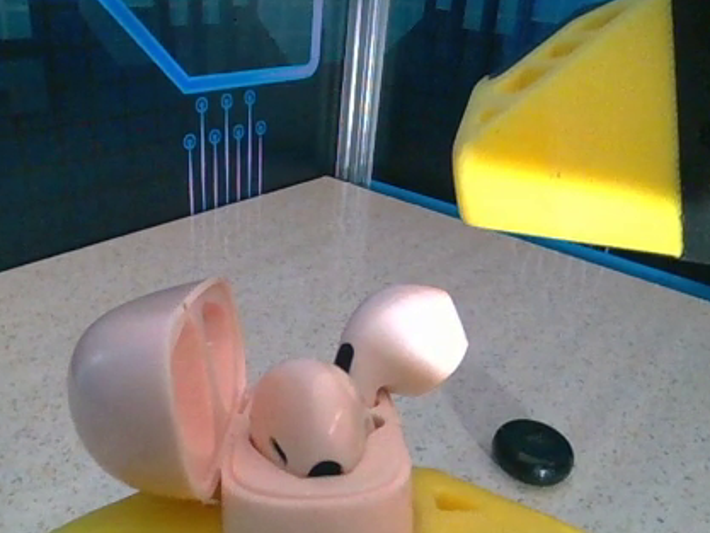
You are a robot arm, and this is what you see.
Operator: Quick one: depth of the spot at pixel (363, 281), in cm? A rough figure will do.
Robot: 65cm.
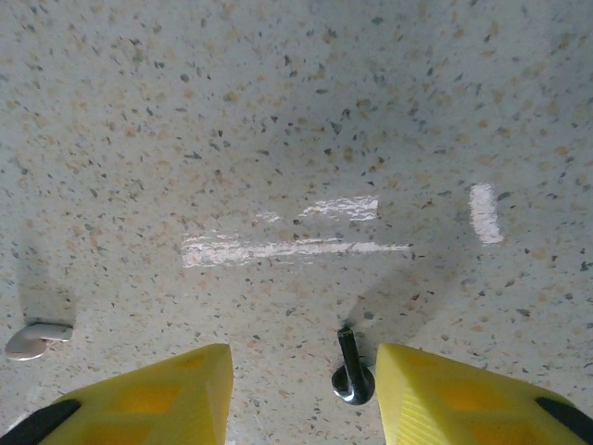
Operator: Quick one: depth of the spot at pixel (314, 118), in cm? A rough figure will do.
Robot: 10cm.
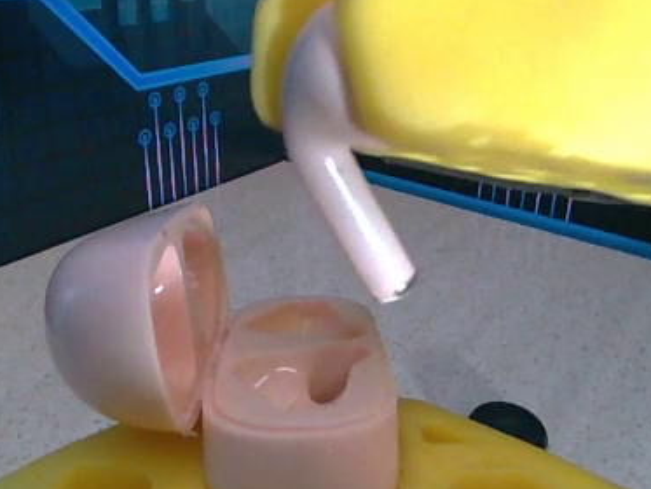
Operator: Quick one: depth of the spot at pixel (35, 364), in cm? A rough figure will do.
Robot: 50cm.
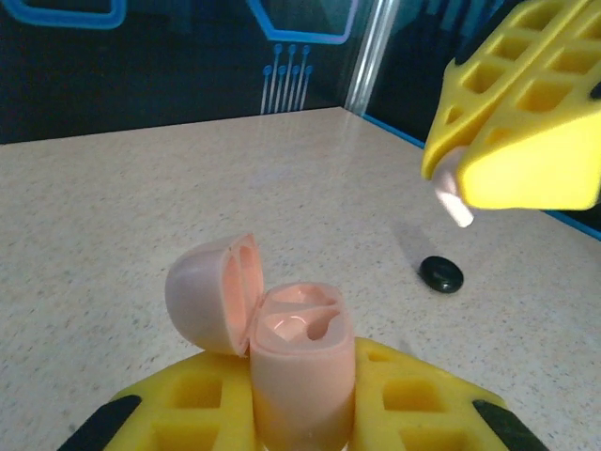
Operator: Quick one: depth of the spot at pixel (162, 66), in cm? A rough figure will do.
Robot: 55cm.
